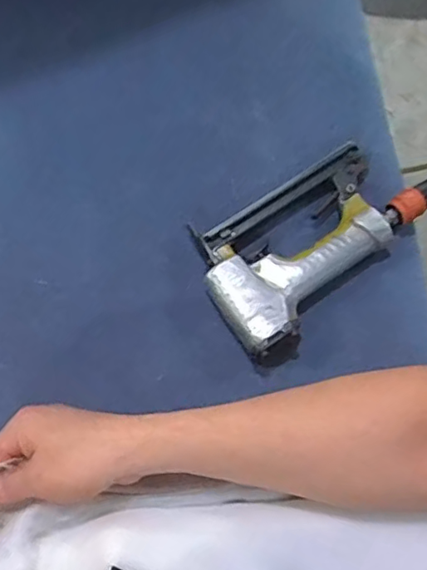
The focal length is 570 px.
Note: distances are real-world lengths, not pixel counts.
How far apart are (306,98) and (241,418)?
13.37 inches

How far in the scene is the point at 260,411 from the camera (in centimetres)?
39.3

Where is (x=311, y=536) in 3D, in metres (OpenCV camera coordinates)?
(0.075, 0.193, 0.424)

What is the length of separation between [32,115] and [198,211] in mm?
201

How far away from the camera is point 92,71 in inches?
23.99

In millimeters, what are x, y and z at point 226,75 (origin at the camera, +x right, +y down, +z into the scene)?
(13, -209, 598)

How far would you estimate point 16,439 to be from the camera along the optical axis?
420 mm

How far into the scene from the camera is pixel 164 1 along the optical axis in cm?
62.4

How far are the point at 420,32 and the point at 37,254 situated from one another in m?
1.204

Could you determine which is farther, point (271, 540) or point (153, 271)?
point (153, 271)

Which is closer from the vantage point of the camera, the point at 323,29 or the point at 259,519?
the point at 259,519

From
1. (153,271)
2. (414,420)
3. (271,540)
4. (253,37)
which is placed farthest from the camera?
(253,37)

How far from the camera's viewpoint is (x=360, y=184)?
1.789ft

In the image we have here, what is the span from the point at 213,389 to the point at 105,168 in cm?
24.6

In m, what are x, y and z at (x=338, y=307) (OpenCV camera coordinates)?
(0.118, 0.023, 0.540)

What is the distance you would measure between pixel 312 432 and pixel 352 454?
30 millimetres

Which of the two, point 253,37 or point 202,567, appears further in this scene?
point 253,37

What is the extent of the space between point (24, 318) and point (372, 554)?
0.357 m

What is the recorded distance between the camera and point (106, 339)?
0.524 metres

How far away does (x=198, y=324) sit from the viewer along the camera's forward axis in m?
0.530

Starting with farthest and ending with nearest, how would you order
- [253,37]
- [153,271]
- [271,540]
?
1. [253,37]
2. [153,271]
3. [271,540]

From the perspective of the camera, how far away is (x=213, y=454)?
0.392m

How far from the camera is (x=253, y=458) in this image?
39.1cm
